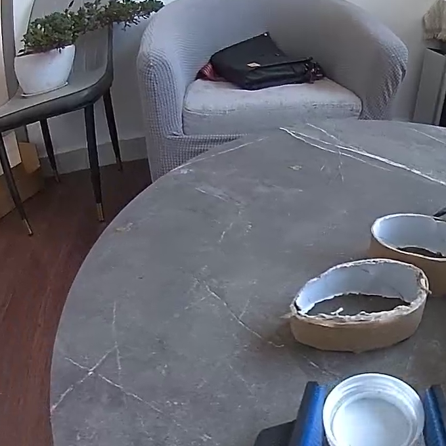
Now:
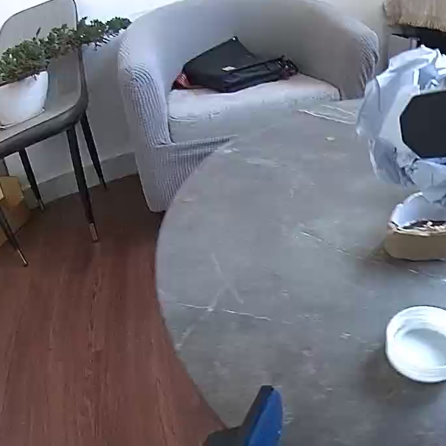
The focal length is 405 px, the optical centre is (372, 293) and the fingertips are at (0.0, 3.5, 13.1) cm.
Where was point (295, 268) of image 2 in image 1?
[184, 339]
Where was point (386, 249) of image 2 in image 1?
[291, 329]
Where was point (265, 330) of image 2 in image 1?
[131, 412]
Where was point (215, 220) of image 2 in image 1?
[132, 261]
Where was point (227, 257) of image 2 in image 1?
[126, 310]
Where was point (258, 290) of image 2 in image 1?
[139, 360]
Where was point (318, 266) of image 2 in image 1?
[209, 340]
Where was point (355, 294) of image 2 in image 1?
[234, 386]
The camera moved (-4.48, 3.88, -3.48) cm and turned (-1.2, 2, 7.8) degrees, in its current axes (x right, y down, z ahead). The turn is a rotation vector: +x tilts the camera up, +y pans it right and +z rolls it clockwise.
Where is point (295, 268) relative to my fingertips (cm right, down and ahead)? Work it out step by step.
Same point in image 1: (184, 339)
Lens distortion: too large to triangulate
Depth by eye ≈ 18.9 cm
Right of the camera = (x − centre x) × depth / focal length = (295 − 372) × 18.9 / 405 = -3.6 cm
Down from the camera = (y − centre y) × depth / focal length = (268 − 293) × 18.9 / 405 = -1.2 cm
From the fingertips = (right, down, depth) − fingertips = (-3.6, -1.2, 18.9) − (0.0, 3.5, 13.1) = (-3.6, -4.7, 5.8) cm
Between the fingers? no
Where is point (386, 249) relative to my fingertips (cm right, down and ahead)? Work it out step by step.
Same point in image 1: (291, 329)
Lens distortion: small
Corrected for the turn = (291, 329) rotated by (1.2, -2, -7.8) degrees = (282, 332)
Shift in x = 282 − 386 = -104 px
Pixels from centre = 282 − 372 = -90 px
Depth = (focal length × move right − pixels from centre × move ahead) / shift = (405 × (-4.48) − (-90) × (-3.48)) / (-104) = (-1814.4 − 313.2) / (-104) = -2127.6 / (-104) = 20.5 cm
Right of the camera = (x − centre x) × depth / focal length = (386 − 372) × 20.5 / 405 = 0.7 cm
Down from the camera = (y − centre y) × depth / focal length = (249 − 293) × 20.5 / 405 = -2.2 cm
From the fingertips = (right, down, depth) − fingertips = (0.7, -2.2, 20.5) − (0.0, 3.5, 13.1) = (0.7, -5.7, 7.4) cm
Between the fingers? no
